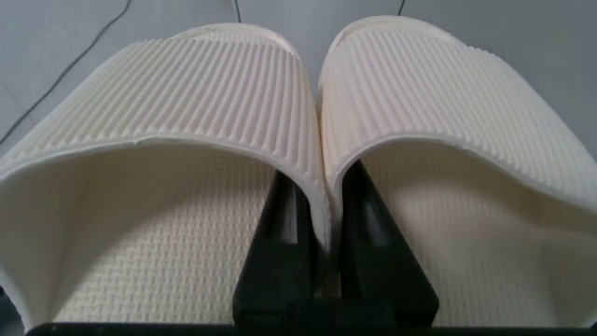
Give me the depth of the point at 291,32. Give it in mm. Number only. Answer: 500
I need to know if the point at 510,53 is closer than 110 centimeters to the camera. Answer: yep
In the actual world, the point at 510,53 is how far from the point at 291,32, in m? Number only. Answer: 0.340
